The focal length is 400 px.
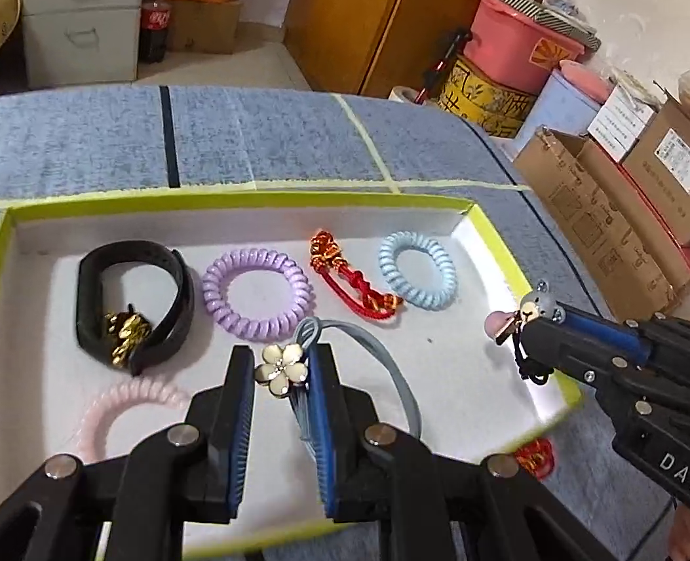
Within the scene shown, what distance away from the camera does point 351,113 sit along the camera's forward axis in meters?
0.329

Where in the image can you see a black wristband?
(135, 301)

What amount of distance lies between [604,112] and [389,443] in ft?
3.224

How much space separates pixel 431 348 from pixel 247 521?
0.127 m

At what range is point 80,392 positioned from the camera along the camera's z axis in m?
0.134

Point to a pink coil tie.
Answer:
(128, 412)

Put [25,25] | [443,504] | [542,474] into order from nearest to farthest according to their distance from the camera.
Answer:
1. [443,504]
2. [542,474]
3. [25,25]

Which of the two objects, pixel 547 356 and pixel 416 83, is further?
pixel 416 83

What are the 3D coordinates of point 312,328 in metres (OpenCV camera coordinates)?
(-0.011, 0.016, 0.134)

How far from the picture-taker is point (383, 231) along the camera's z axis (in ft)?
0.799

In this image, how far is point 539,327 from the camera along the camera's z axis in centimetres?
15.9

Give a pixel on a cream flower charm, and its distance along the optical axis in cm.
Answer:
(280,367), 11.5 cm

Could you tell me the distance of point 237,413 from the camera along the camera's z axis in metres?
0.080

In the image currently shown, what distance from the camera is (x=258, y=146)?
0.259 meters

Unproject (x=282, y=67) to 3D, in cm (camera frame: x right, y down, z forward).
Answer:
(-22.3, -82.5, 139.9)

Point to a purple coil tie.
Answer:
[256,294]

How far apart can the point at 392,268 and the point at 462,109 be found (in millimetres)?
937

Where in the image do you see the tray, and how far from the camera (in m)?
[482,222], 0.252 m

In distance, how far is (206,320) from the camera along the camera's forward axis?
0.175 m

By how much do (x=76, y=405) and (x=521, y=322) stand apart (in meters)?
0.193

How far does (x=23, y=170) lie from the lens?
180 mm

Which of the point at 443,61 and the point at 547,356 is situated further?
the point at 443,61

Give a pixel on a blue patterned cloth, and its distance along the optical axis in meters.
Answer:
[89,143], 0.210 meters
